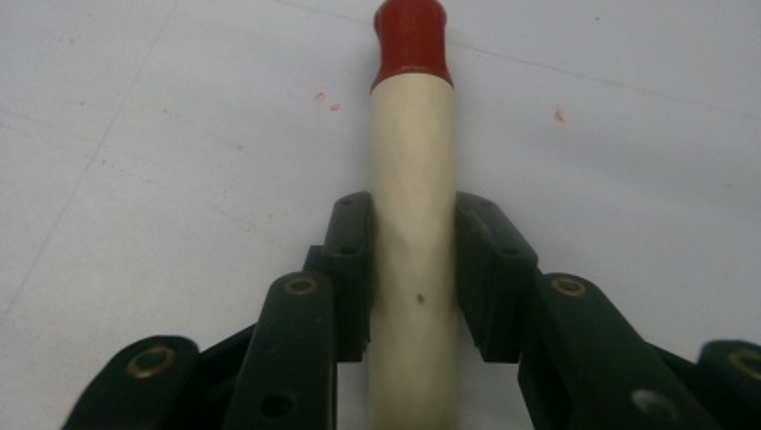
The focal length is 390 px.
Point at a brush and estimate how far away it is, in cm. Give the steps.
Pixel: (413, 223)
Edge pixels: (376, 214), (453, 214)
Apparent size = 453 − 376 = 77 px
Physical size ≈ 1.8 cm
Depth = focal length × physical size ÷ apparent size = 390 × 1.8 ÷ 77 = 9.1 cm
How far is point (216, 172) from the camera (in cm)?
11.9
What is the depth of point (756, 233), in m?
0.114
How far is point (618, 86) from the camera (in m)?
0.127
